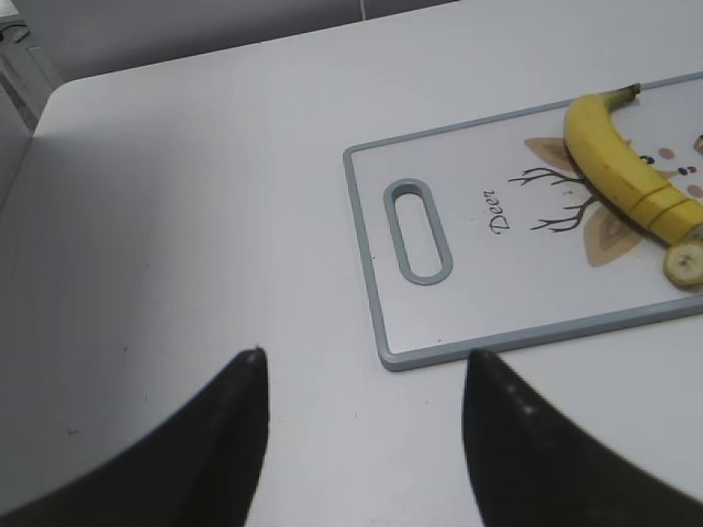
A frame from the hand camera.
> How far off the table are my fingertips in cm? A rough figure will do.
The tips are 21 centimetres up.
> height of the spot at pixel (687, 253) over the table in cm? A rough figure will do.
Its height is 2 centimetres.
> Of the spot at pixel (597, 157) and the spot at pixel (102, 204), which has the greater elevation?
The spot at pixel (597, 157) is higher.
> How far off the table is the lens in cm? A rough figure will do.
It's 33 centimetres up.
